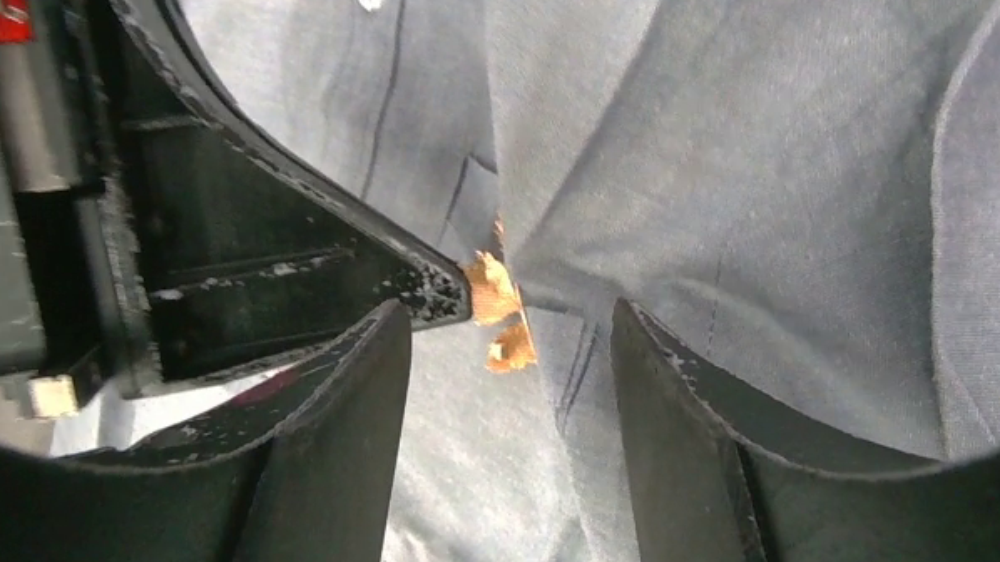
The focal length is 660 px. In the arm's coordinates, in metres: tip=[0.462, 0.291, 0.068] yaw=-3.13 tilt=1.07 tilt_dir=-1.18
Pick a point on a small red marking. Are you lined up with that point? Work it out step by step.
Small red marking: at (12, 25)
Where the gripper would land, going straight down: (582, 308)
Error right in the picture ≈ -0.062 m
Error up in the picture ≈ 0.055 m
Picture right, in the arm's axes = (cos(yaw), sin(yaw)) = (cos(-3.13), sin(-3.13)) = (-1.000, -0.012)
Picture up, in the arm's axes = (-sin(yaw), cos(yaw)) = (0.012, -1.000)
Move = error right × picture right + error up × picture up = -0.062 × (-1.000, -0.012) + 0.055 × (0.012, -1.000) = (0.063, -0.054) m
Target = tip + move = (0.462, 0.291) + (0.063, -0.054) = (0.525, 0.237) m
Length of the move = √(0.063² + (-0.054)²) = 0.083 m
Lined up (within 0.02 m)? 0.083 ≥ 0.02, so no
